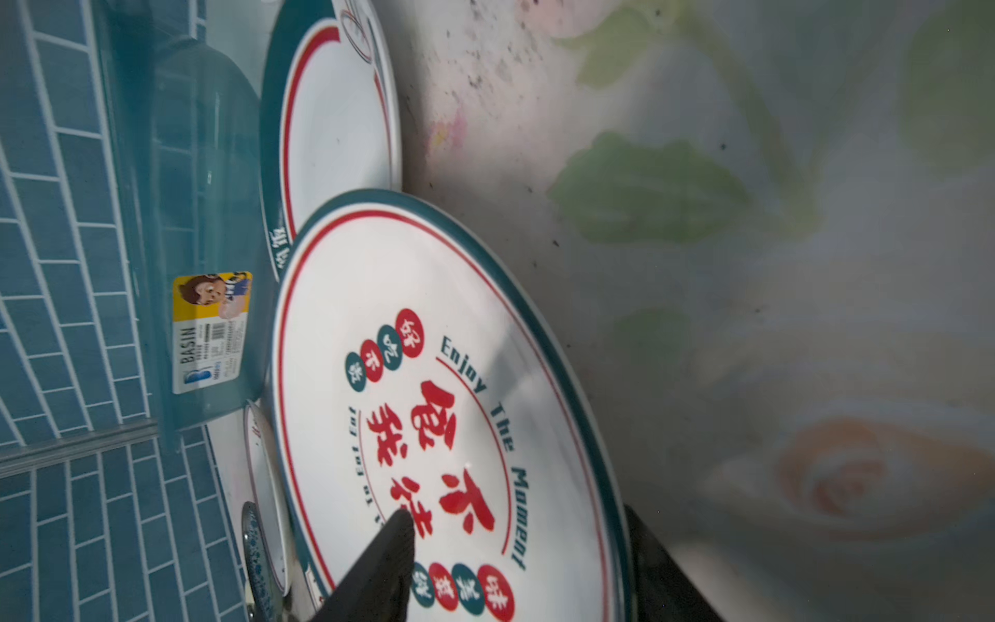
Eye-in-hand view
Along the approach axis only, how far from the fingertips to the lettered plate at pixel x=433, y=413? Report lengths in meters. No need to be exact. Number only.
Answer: 0.05
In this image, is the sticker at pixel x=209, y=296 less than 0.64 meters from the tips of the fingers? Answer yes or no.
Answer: yes
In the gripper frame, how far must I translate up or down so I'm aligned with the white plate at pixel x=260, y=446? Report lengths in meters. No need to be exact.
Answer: down by 0.21
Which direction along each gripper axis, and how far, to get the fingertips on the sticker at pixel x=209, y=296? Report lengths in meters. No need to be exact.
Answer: left by 0.24, then down by 0.02, then forward by 0.20
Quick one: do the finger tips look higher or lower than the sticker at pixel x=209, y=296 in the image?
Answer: lower
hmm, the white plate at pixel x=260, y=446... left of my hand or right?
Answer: left
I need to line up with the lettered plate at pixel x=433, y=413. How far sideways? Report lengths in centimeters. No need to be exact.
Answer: left by 3
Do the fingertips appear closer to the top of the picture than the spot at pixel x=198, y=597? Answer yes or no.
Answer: yes
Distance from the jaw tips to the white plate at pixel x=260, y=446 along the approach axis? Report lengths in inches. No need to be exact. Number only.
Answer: 9
